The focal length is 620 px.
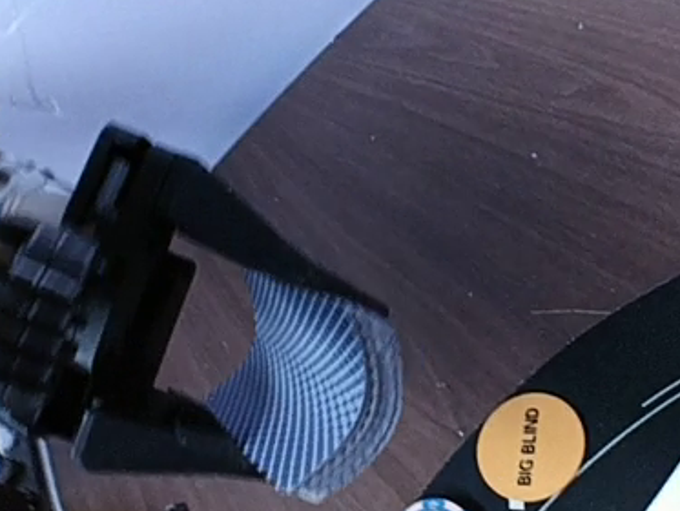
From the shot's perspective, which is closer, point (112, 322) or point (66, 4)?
point (112, 322)

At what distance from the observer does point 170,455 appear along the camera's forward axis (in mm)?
173

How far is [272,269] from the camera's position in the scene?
7.13 inches

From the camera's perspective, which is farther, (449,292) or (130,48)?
(130,48)

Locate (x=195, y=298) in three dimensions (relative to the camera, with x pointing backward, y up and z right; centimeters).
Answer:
(-45.4, -3.2, -10.7)

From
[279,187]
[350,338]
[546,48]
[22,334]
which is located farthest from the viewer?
[279,187]

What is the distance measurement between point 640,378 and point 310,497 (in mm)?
153

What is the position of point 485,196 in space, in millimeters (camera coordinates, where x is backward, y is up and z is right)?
(-340, 33, 82)

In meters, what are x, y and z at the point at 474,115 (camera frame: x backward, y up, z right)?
(-0.380, 0.089, 0.085)

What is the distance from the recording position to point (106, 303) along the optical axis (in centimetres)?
17.0

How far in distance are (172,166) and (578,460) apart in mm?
190

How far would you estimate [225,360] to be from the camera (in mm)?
399

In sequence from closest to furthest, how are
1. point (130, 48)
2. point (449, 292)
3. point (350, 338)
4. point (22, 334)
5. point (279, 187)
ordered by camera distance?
1. point (22, 334)
2. point (350, 338)
3. point (449, 292)
4. point (279, 187)
5. point (130, 48)

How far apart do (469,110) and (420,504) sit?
0.807 feet

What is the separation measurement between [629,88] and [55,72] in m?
0.460

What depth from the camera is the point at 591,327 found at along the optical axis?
26.0 cm

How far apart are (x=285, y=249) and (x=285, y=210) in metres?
0.264

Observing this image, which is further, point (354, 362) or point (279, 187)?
point (279, 187)

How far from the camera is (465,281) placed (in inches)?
12.56

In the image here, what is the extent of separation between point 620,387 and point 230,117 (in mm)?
463

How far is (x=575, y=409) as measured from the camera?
9.69 inches

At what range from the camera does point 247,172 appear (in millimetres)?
502

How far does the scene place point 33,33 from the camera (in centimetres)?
47.1
